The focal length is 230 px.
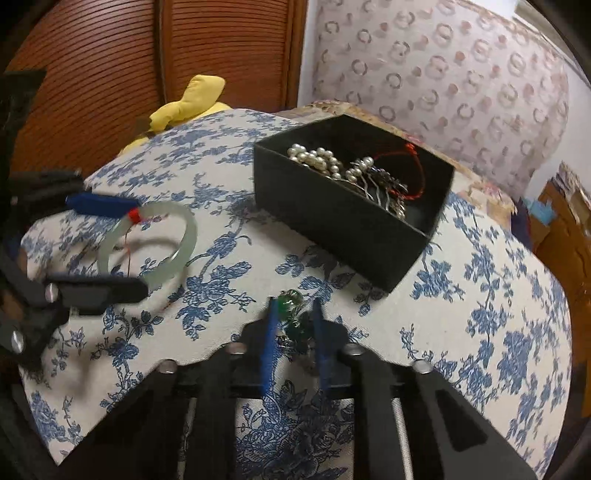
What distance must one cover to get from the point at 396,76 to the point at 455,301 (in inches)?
79.38

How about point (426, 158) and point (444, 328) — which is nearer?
point (444, 328)

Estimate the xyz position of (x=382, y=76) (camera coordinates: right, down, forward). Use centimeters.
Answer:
(74.0, -145.2, 139.5)

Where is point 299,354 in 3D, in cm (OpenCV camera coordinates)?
(0.3, 5.8, 11.5)

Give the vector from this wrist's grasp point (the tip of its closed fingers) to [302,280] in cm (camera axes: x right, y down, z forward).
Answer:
(0.4, -1.6, 1.7)

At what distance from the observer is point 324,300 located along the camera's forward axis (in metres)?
0.14

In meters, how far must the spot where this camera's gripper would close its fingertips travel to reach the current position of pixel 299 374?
0.04

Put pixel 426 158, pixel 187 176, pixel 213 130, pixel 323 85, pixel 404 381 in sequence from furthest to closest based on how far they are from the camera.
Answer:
1. pixel 323 85
2. pixel 213 130
3. pixel 187 176
4. pixel 426 158
5. pixel 404 381

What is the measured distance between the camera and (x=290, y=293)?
13.8 centimetres

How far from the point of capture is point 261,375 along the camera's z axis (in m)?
0.07

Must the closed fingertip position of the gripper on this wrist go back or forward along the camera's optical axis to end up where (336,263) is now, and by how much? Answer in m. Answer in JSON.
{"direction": "forward", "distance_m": 0.027}

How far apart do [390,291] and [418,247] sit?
45 millimetres

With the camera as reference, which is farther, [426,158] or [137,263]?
[426,158]

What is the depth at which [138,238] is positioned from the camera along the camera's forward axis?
15.8 centimetres

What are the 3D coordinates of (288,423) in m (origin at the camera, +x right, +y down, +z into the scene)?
(-0.003, 0.088, 0.091)

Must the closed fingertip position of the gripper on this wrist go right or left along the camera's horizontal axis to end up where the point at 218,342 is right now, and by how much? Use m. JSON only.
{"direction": "left", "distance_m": 0.044}

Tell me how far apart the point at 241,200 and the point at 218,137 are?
150 millimetres

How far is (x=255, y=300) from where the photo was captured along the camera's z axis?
0.442ft

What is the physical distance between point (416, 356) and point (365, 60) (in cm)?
215.4

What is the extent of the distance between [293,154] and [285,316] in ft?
0.41

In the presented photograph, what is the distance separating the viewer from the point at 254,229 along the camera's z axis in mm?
171

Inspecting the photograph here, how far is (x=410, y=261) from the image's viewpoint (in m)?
0.11

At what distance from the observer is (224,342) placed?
0.12m

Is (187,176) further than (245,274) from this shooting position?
Yes

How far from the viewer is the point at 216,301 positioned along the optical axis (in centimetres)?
13.2

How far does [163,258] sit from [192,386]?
0.11 m

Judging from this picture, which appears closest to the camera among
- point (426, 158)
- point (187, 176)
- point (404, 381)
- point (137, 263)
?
point (404, 381)
